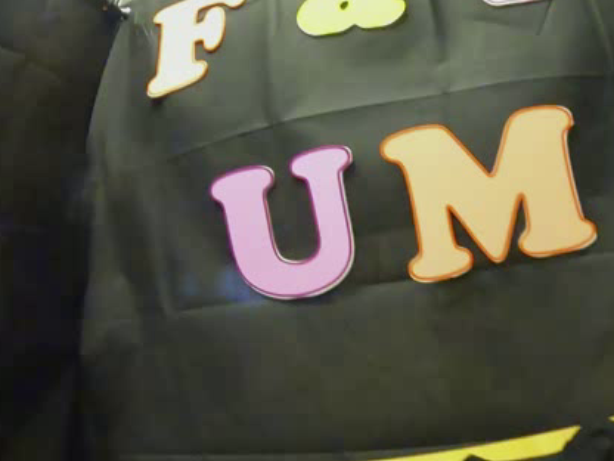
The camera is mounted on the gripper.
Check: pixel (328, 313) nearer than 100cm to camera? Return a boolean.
True
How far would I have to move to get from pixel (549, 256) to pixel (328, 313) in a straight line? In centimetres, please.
Approximately 40.9cm.
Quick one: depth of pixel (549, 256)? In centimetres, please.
Approximately 71.5cm.
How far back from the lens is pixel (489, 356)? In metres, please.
Approximately 0.730m.
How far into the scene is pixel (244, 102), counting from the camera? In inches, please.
Approximately 37.6in.
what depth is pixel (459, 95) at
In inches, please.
Approximately 31.3in.
